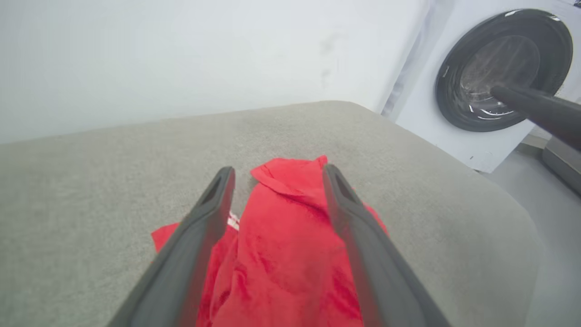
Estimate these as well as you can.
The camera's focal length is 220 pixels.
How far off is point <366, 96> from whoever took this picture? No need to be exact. Somewhere near 0.97 m.
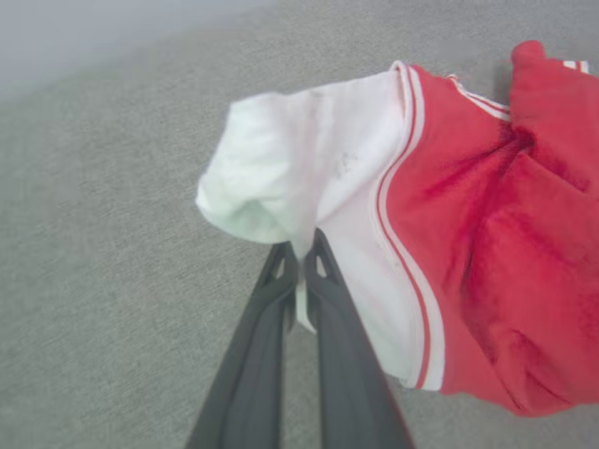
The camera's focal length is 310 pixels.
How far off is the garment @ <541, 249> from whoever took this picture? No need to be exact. Somewhere near 0.15 m.
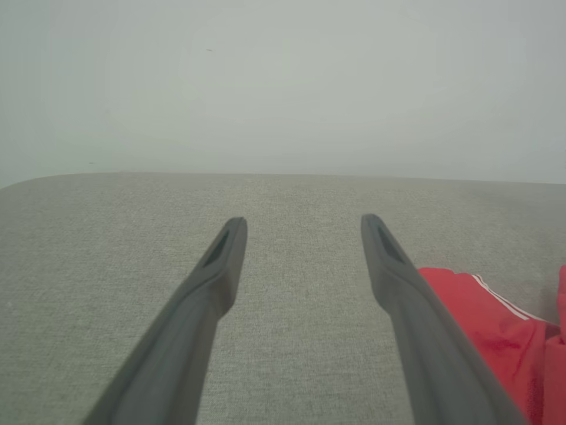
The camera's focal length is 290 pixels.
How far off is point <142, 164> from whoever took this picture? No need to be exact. Somewhere near 0.66 m.
